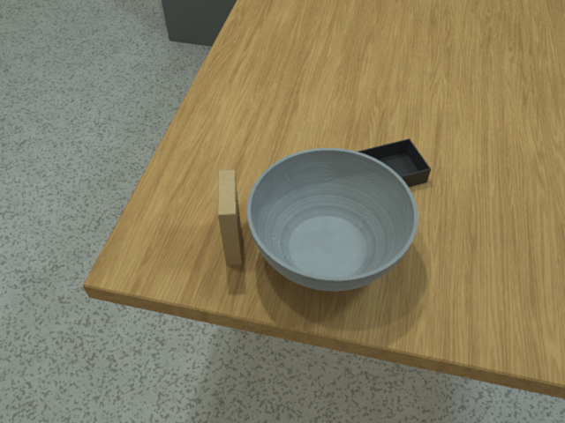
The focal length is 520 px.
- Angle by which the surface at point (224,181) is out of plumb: 90°
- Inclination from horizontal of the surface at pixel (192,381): 0°
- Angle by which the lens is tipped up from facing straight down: 39°
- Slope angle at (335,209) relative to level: 42°
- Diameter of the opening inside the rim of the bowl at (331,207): 6.7 inches
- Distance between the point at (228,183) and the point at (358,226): 6.7 inches
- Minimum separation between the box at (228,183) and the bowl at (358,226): 0.4 inches
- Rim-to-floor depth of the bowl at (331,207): 2.8 inches
